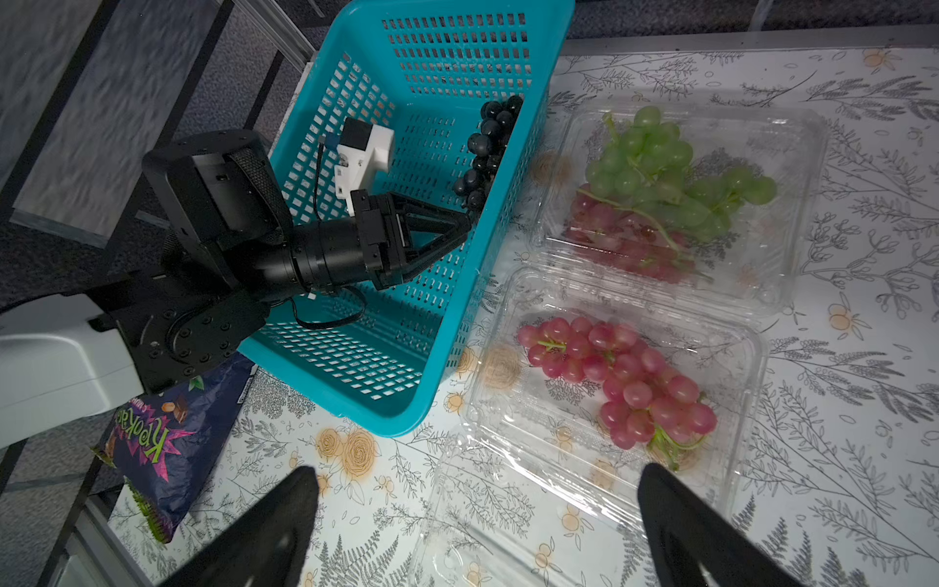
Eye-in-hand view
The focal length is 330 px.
### Stitching this image onto the right end of a panorama, would the lid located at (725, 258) sit nearer the stitch line than the far edge?
no

### Which way should the gripper move sideways to back away from the lid, left or right, from the camera's view?
left

